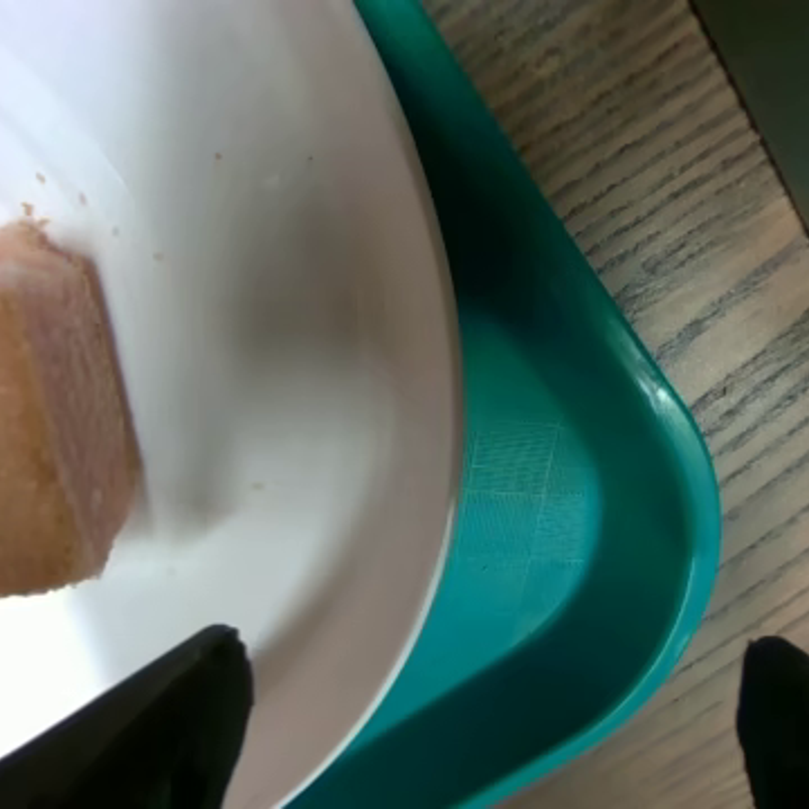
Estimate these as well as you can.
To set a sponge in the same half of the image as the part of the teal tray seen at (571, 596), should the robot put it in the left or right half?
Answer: right
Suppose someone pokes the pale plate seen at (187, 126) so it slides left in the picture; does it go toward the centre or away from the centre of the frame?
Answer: away from the centre
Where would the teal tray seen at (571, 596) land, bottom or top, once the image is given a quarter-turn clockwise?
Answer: bottom
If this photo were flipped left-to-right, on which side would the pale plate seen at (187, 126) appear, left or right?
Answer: right
